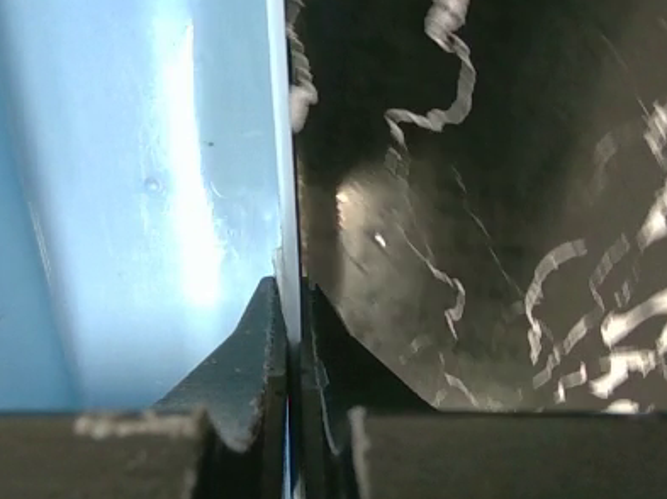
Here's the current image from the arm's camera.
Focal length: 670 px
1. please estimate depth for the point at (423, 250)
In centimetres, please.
Maybe 18.3 cm.
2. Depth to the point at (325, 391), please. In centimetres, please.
Roughly 8.7 cm from the viewpoint.
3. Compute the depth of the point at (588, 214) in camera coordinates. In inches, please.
Somewhere near 6.9 in.
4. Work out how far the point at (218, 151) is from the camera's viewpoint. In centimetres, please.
I'd say 16.8 cm.
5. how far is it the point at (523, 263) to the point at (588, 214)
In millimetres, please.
Straight line: 21 mm.
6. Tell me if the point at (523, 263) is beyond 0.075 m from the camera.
yes
